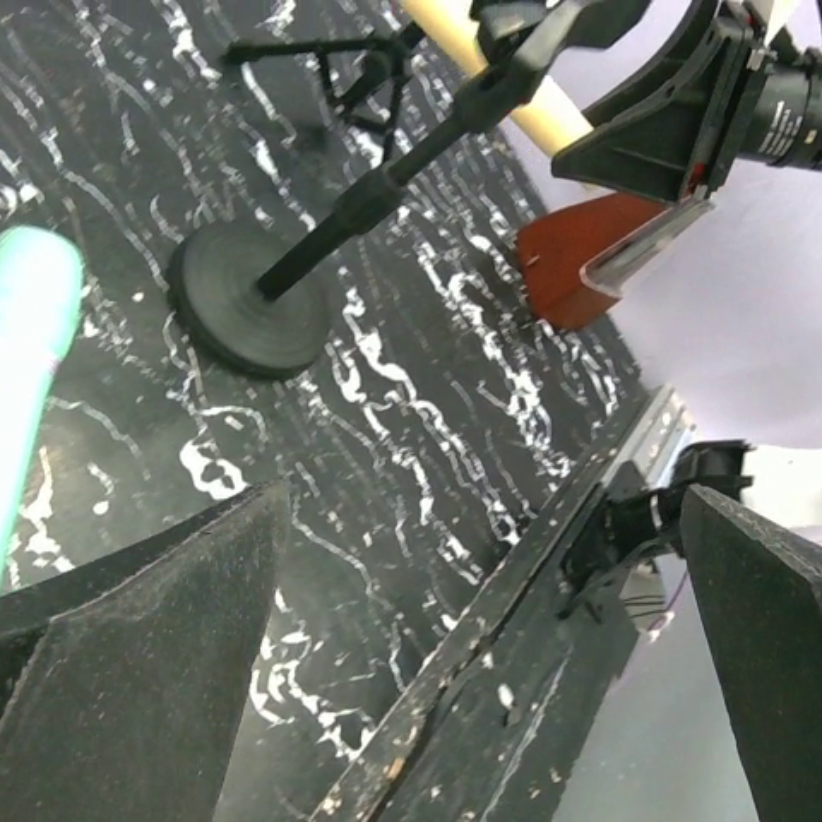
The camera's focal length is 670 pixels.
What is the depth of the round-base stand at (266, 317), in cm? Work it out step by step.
Real span: about 10.5 cm
Opposite edges: (185, 240), (313, 361)
Apparent span = sqrt((313 - 185)^2 + (361 - 240)^2) = 176 px
Depth = focal length * real span / apparent span = 670 * 10.5 / 176 = 40.0 cm
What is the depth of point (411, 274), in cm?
57.7
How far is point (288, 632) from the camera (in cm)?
38.0
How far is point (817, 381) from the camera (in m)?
0.802
